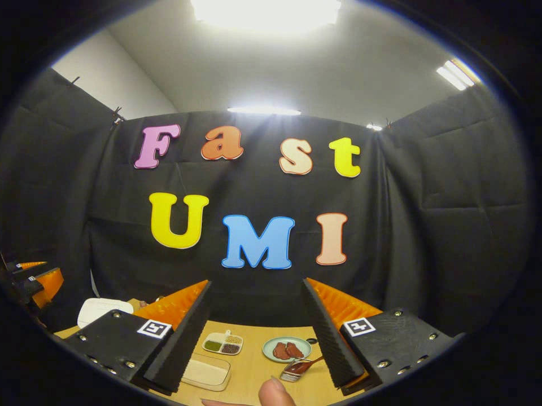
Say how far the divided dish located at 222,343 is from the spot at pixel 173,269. 483 mm.
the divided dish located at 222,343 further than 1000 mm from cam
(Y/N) N.
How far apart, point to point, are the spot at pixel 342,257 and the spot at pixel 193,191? 871 mm.
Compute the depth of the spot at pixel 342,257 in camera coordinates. 883 mm.
